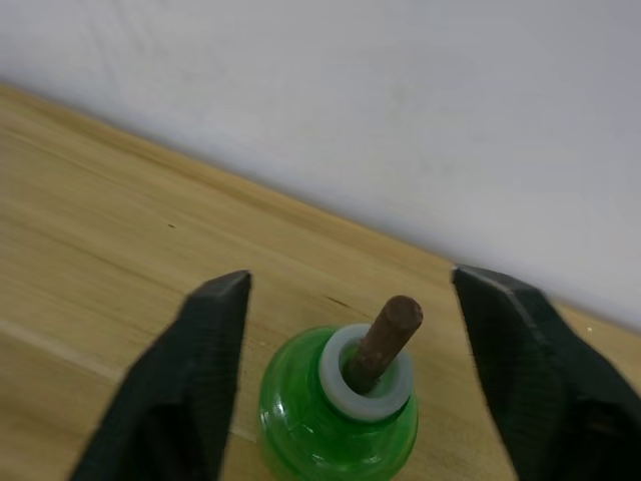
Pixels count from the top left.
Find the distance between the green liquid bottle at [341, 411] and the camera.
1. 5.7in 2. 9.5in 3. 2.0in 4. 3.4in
4
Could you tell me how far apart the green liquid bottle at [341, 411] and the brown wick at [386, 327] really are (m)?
0.023m
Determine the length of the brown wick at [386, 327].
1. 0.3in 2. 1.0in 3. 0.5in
2
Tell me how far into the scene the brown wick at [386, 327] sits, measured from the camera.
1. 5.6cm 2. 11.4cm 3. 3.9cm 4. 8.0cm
4
